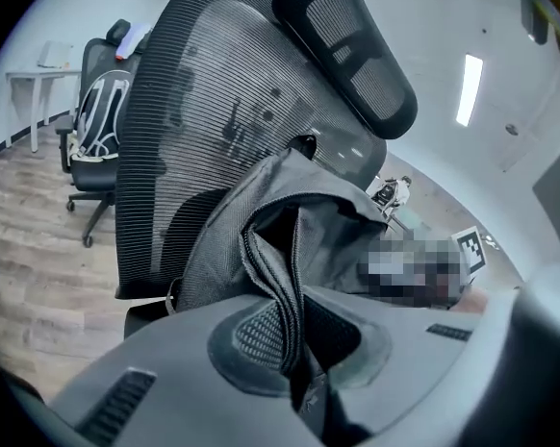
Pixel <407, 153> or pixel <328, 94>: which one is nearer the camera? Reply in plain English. Pixel <328, 94> sits closer.
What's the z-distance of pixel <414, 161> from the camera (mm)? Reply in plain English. Somewhere near 2153 mm.
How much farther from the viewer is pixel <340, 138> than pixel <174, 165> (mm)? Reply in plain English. Just about 110 mm.
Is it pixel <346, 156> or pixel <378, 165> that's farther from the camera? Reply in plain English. Pixel <378, 165>.
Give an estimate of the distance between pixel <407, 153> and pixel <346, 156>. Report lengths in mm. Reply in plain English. Around 3494 mm, point to point.
